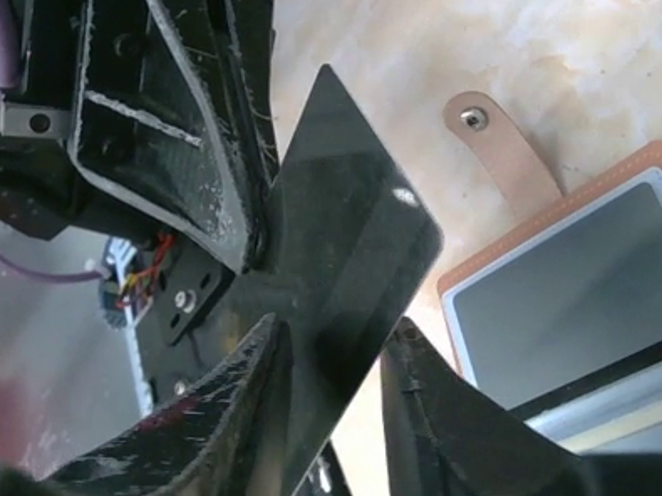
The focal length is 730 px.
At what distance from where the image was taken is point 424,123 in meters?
0.323

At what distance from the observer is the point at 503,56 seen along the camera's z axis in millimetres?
296

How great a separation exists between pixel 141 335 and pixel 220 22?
32.0 cm

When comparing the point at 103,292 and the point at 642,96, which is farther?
the point at 103,292

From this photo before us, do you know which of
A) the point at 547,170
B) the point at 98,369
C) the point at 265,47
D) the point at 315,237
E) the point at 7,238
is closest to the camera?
the point at 315,237

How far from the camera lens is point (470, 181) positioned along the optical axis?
29.5cm

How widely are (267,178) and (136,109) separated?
0.051 meters

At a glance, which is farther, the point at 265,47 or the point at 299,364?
the point at 265,47

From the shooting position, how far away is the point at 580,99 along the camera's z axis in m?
0.262

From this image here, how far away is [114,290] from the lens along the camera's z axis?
0.516 m

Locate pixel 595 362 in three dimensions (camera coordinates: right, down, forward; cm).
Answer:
(8.4, 3.6, 22.6)

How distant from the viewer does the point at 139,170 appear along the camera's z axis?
213 millimetres

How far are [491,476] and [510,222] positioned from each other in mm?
214

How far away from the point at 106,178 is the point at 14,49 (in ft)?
0.157

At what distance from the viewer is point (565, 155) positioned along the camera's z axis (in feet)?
0.862

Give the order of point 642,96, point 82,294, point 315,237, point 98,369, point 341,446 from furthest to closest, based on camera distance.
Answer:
point 82,294 > point 98,369 > point 341,446 > point 642,96 > point 315,237

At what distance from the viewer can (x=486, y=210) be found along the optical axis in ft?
0.935

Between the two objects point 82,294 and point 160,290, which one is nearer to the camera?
point 160,290

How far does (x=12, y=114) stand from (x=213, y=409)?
15.2cm

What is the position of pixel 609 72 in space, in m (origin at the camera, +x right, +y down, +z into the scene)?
(0.100, -0.063, 0.255)

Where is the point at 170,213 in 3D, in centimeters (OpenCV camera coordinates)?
(-4.2, -0.9, 19.2)

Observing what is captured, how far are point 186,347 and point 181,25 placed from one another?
27.3 centimetres

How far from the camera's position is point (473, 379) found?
26.2 centimetres
